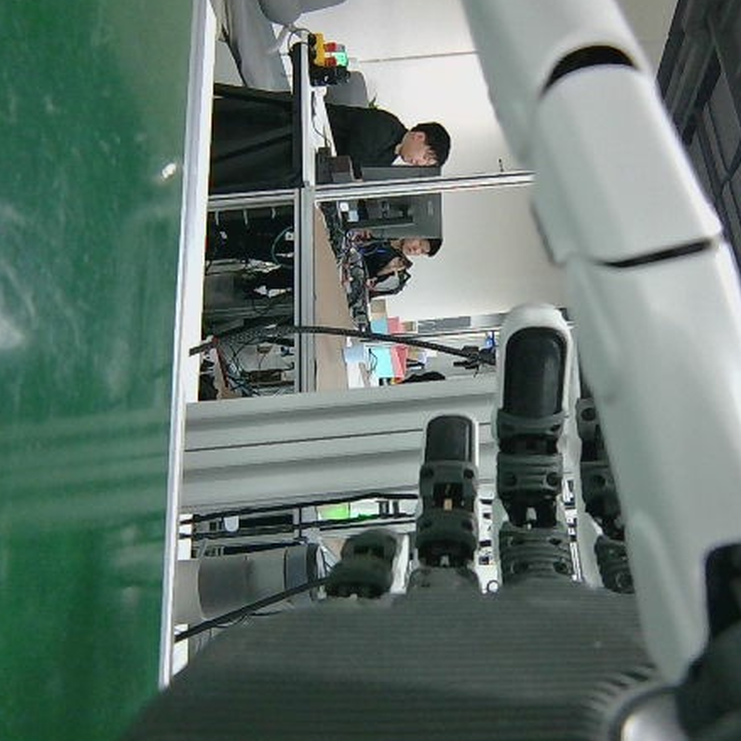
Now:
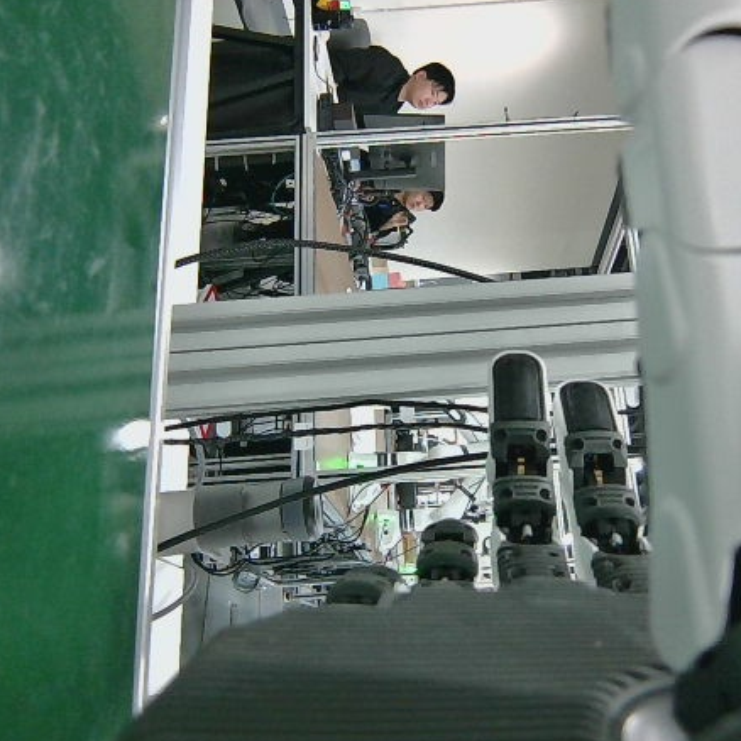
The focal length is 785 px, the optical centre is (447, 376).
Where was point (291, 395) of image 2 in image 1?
[297, 490]
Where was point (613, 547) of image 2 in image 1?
hidden
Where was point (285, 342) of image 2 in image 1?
[290, 439]
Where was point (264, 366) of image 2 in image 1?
[271, 462]
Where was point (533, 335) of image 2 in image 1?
hidden
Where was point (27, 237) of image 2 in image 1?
[57, 406]
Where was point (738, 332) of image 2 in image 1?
moved
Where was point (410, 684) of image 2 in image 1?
on the gripper
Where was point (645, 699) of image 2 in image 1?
on the gripper
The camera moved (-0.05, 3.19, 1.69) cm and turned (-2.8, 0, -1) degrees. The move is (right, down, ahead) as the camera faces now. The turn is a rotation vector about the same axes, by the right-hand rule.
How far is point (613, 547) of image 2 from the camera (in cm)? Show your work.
Match in image 1: hidden, so can't triangulate
Depth ≈ 19.8 cm
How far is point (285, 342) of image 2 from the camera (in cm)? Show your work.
Match in image 1: (290, 439)
Lens distortion: small
Corrected for the turn = (290, 439) rotated by (2.8, 0, 1) degrees = (290, 398)
Shift in y = 398 - 342 = 56 px
Pixels from centre = 398 - 376 = 22 px
Depth = (focal length · move down - pixels from centre · move ahead) / shift = (785 · 3.19 - 22 · 1.69) / 56 = (2504.15 - 37.18) / 56 = 2466.97 / 56 = 44.1 cm
